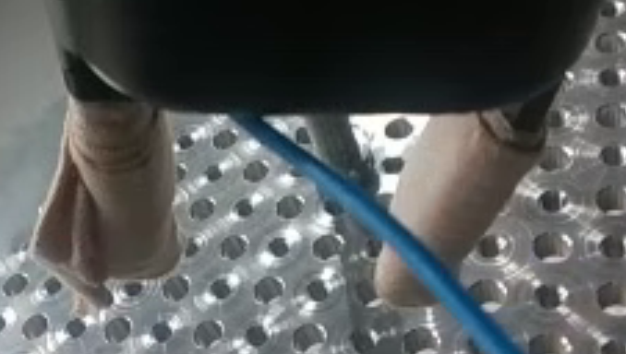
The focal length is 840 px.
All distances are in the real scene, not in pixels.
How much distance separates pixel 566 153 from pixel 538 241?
0.095 feet

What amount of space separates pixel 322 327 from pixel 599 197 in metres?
0.076

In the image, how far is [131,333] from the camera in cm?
22.9

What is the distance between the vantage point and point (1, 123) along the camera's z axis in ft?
4.800

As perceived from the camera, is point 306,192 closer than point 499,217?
No

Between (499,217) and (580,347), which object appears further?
(499,217)

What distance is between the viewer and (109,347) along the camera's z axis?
0.228 meters

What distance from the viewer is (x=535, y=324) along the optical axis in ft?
0.650

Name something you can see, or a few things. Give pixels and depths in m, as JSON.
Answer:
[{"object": "post", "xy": [336, 142], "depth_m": 0.232}]

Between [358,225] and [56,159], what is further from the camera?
[56,159]

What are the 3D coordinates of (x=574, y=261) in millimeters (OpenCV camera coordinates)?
(62, 20, 206)

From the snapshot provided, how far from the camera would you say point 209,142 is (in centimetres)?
27.1

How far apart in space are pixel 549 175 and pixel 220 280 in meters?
0.092

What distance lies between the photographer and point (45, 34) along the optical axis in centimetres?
160.8

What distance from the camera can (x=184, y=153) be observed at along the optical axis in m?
0.271

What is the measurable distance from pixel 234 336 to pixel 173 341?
1.8cm

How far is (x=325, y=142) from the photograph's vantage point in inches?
9.16

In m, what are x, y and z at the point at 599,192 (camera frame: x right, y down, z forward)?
(0.071, 0.004, 0.217)
